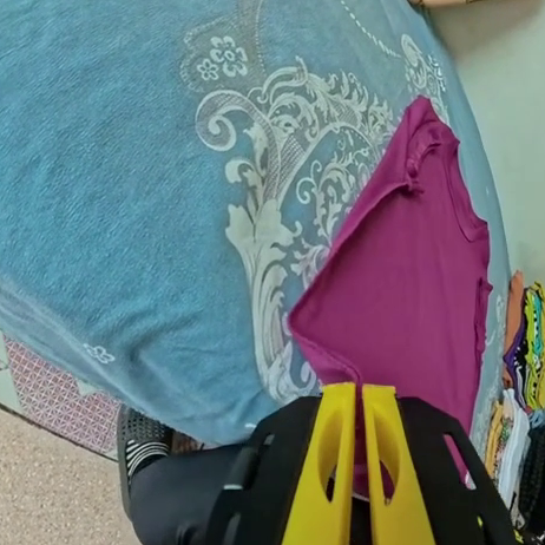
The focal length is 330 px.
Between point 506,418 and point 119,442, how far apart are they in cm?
122.7

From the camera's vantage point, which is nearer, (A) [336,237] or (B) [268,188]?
(B) [268,188]

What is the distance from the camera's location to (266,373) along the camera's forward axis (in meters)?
0.268

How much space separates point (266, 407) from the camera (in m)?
0.279

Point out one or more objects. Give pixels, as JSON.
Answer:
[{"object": "cover", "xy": [83, 153]}]

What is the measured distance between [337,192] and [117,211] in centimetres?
25.4

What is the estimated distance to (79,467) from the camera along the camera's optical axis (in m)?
0.663

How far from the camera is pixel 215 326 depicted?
24.4 cm

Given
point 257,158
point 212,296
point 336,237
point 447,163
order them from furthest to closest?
point 447,163, point 336,237, point 257,158, point 212,296

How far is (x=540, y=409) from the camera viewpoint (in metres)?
1.081

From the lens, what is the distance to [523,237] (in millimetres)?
1213

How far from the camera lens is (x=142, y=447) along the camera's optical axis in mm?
699

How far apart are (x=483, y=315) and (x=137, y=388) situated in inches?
35.62

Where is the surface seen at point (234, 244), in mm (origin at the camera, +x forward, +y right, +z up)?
(268, -30, 22)

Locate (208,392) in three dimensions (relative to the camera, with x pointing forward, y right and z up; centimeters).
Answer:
(27.1, -5.7, -9.6)

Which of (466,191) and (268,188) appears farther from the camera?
(466,191)

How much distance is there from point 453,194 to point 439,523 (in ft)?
2.720

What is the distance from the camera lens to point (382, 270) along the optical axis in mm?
438
